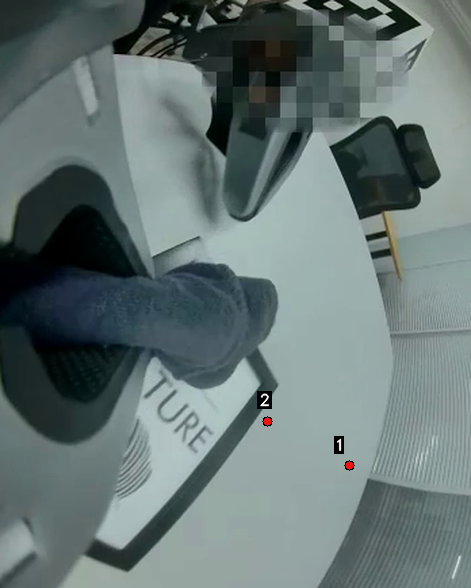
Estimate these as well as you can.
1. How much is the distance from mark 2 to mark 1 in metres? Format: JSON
{"answer_m": 0.355}
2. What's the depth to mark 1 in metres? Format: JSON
{"answer_m": 0.322}
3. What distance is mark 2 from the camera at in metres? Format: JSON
{"answer_m": 0.182}
